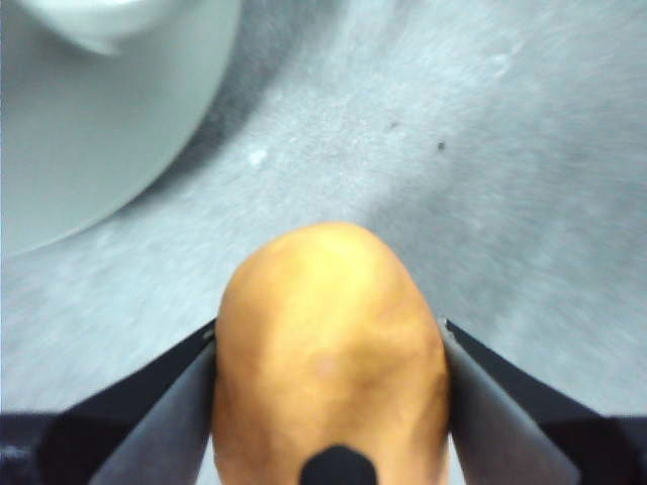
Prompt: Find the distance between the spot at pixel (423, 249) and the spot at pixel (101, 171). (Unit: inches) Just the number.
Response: 5.5

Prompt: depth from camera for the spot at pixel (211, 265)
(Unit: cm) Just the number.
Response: 22.1

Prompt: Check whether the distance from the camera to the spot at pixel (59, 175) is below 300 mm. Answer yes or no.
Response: yes

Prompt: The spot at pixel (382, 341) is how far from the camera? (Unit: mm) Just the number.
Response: 93

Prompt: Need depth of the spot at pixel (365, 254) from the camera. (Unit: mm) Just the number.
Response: 102

